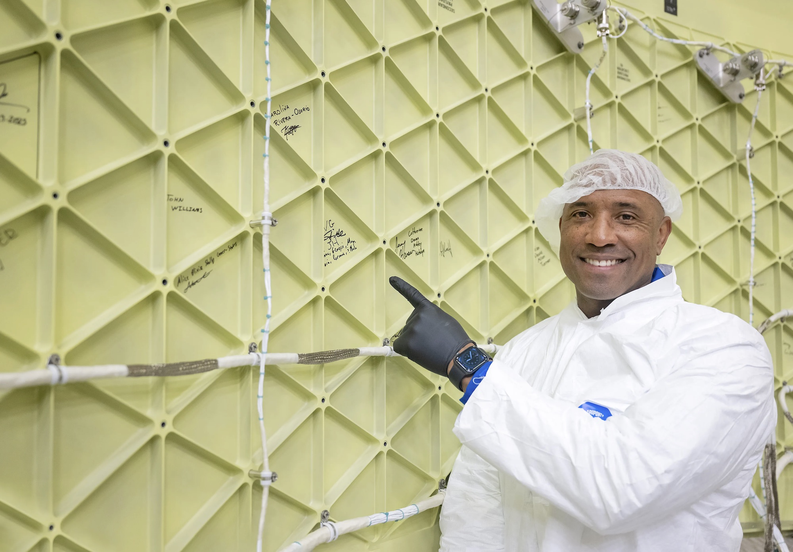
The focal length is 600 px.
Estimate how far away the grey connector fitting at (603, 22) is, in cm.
135.1
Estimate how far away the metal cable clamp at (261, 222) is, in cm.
91.9
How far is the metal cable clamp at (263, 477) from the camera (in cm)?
89.7
